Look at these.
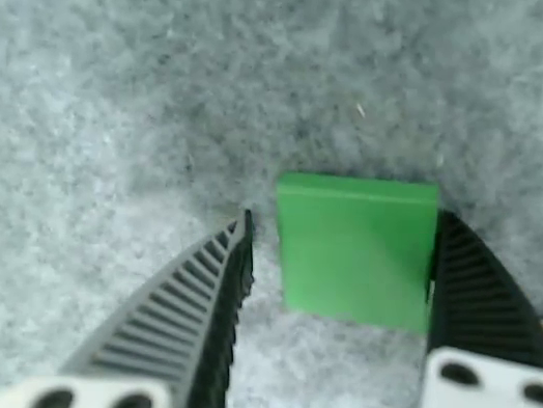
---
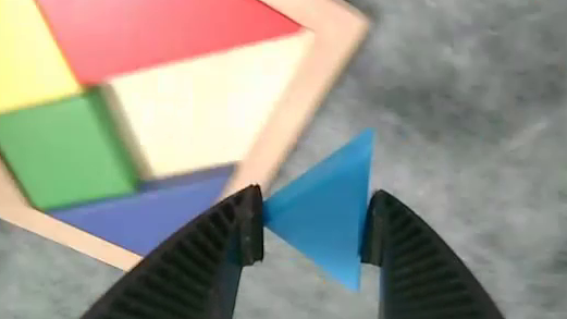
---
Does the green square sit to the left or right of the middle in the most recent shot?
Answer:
left
